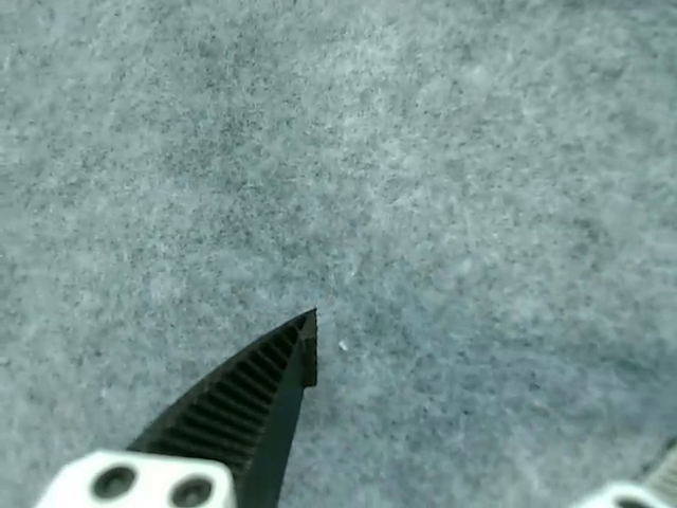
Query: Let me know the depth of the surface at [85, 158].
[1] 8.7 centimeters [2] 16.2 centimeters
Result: [2] 16.2 centimeters
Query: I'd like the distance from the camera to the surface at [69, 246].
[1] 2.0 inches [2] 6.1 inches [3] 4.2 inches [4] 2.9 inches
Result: [2] 6.1 inches
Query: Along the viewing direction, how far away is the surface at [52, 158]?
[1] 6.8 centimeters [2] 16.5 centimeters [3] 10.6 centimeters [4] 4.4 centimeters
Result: [2] 16.5 centimeters
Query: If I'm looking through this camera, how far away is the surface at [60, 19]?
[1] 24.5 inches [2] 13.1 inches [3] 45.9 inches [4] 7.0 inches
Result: [4] 7.0 inches
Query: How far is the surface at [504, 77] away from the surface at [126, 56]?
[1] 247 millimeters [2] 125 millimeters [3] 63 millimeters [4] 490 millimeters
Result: [2] 125 millimeters
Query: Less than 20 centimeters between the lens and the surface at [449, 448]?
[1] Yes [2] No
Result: [1] Yes
